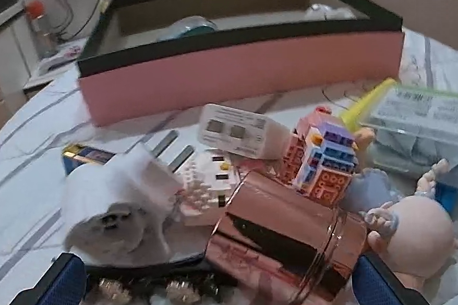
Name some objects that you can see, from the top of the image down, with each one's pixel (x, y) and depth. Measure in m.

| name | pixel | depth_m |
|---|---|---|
| colorful toy building | [320, 161] | 0.133 |
| white cloth roll | [103, 216] | 0.124 |

